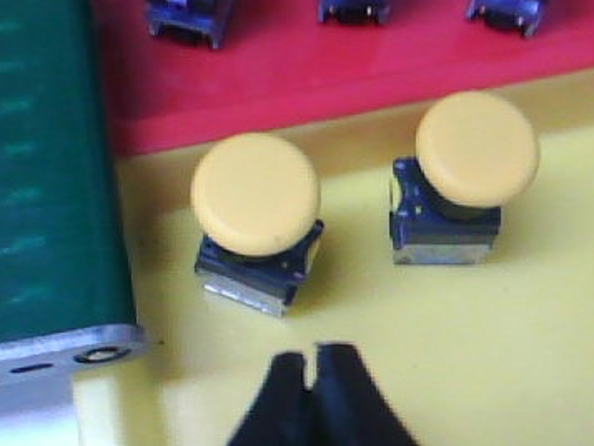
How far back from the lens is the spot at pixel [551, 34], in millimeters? 351 mm
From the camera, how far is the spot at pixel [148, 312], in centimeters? 30.2 cm
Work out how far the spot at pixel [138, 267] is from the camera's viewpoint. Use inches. 12.1 in
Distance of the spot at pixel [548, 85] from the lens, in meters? 0.315 m
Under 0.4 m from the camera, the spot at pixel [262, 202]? yes
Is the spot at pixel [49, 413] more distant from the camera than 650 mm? no
